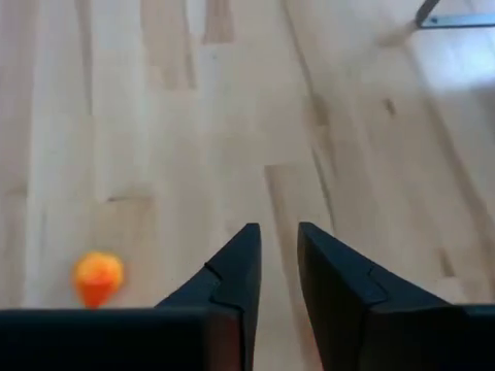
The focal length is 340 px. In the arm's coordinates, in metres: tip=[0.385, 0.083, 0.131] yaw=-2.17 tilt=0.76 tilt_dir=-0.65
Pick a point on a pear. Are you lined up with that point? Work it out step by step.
Pear: pixel (95, 277)
Going straight down, the gripper lands at: (259, 286)
Offset right in the image ≈ -0.103 m
Offset up in the image ≈ 0.001 m
Image right, in the arm's axes = (cos(yaw), sin(yaw)) = (cos(-2.17), sin(-2.17)) = (-0.564, -0.826)
Image up, in the arm's axes = (-sin(yaw), cos(yaw)) = (0.826, -0.564)
Move = offset right · image right + offset up · image up = -0.103 · (-0.564, -0.826) + 0.001 · (0.826, -0.564) = (0.059, 0.085) m
Target = tip + move = (0.385, 0.083) + (0.059, 0.085) = (0.444, 0.168) m
Distance to move = √(0.059² + 0.085²) = 0.103 m
Lined up (within 0.02 m)? 0.103 ≥ 0.02, so no
